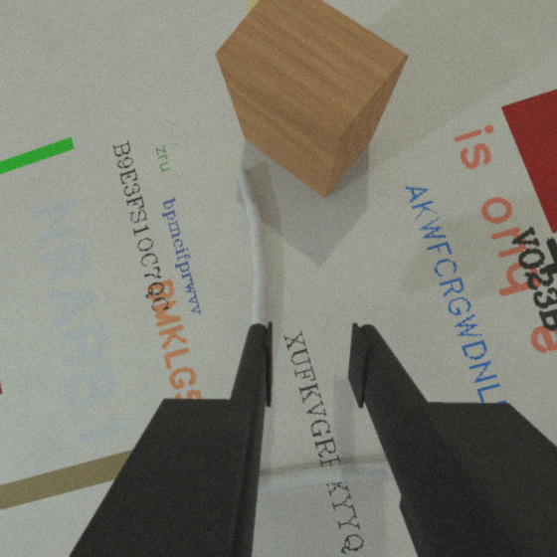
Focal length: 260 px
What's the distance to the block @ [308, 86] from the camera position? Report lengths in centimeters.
8.4 centimetres.

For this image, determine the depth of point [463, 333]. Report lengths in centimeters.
12.0 centimetres.

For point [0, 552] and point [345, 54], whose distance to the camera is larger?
Point [0, 552].

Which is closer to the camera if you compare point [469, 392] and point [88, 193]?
Point [469, 392].

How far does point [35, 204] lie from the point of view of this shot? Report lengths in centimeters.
14.3 centimetres.

